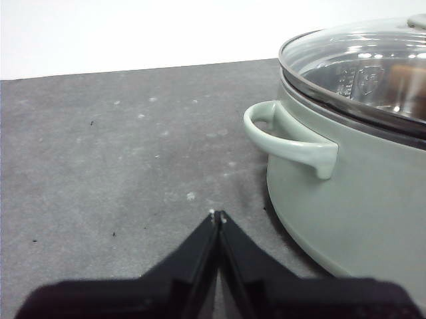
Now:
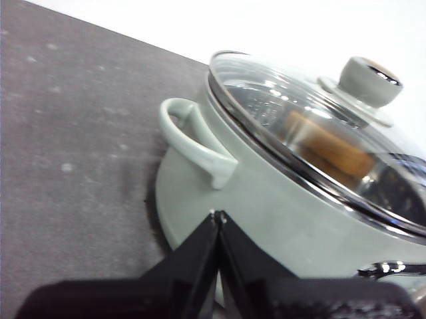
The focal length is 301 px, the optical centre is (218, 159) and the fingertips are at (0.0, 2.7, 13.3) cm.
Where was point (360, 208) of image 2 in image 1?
out of view
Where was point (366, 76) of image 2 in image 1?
out of view
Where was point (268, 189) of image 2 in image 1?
[385, 164]
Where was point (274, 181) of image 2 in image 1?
[389, 154]
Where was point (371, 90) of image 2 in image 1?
out of view
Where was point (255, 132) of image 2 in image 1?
[347, 108]
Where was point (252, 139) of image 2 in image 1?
[347, 117]
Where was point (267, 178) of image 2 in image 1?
[379, 152]
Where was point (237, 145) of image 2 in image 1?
[332, 128]
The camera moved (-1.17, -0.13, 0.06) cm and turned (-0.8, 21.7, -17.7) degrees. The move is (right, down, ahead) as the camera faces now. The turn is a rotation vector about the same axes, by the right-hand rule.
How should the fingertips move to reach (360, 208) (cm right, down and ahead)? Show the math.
Same point in image 1: out of view, so can't triangulate
Depth ≈ 16.6 cm
Right of the camera = (x − centre x) × depth / focal length = (360 − 218) × 16.6 / 301 = 7.8 cm
Down from the camera = (y − centre y) × depth / focal length = (208 − 159) × 16.6 / 301 = 2.7 cm
Offset = (right, down, depth) − fingertips = (7.8, 2.7, 16.6) − (0.0, 2.7, 13.3) = (7.8, 0.0, 3.3) cm
Between the fingers? no
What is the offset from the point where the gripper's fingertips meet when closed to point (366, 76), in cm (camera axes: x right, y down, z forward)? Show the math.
Same point in image 1: out of view, so can't triangulate
Depth ≈ 22.3 cm
Right of the camera = (x − centre x) × depth / focal length = (366 − 218) × 22.3 / 301 = 11.0 cm
Down from the camera = (y − centre y) × depth / focal length = (76 − 159) × 22.3 / 301 = -6.1 cm
Offset = (right, down, depth) − fingertips = (11.0, -6.1, 22.3) − (0.0, 2.7, 13.3) = (11.0, -8.8, 9.0) cm
Between the fingers? no
